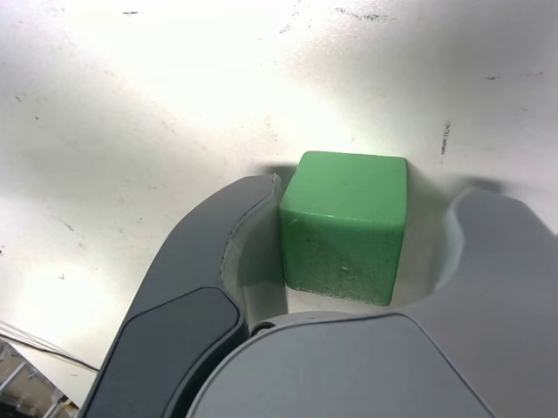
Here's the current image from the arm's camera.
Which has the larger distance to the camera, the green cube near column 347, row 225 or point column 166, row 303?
The green cube near column 347, row 225

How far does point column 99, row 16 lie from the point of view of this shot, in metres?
0.128 m

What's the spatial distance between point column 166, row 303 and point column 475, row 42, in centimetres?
11.2 cm

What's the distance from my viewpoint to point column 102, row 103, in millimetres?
154 mm

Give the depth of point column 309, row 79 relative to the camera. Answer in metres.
0.121 m

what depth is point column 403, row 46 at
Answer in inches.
4.2 in

